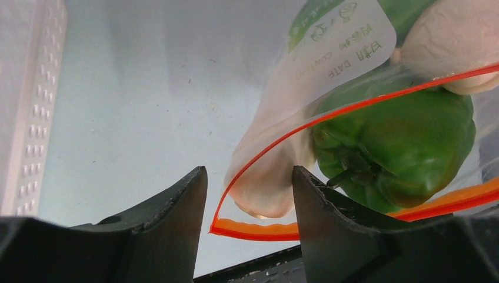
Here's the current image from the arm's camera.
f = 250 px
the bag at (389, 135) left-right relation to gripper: right
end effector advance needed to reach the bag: 1.8cm
